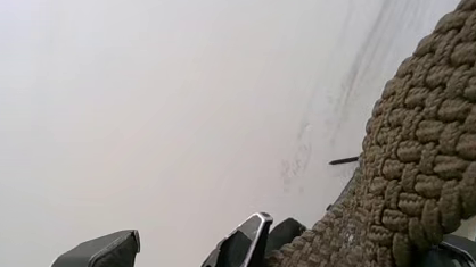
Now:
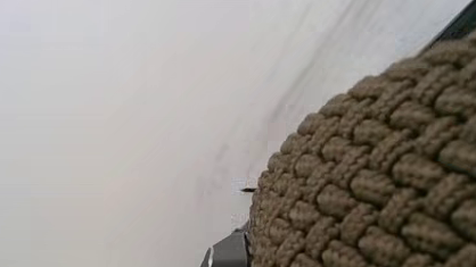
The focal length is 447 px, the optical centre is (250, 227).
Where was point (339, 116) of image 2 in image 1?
on the gripper
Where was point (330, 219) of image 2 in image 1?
moved
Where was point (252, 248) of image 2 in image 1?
on the gripper
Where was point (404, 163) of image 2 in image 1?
moved
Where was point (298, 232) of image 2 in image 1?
on the gripper
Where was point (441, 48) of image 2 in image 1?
on the gripper
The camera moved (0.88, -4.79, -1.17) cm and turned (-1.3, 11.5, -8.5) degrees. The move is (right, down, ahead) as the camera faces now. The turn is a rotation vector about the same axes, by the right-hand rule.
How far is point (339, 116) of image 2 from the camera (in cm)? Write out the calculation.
Same point in image 1: it moves with the camera, so can't triangulate
Depth by eye ≈ 7.1 cm
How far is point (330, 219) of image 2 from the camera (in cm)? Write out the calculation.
Same point in image 1: it moved, so can't triangulate
Depth by eye ≈ 6.4 cm
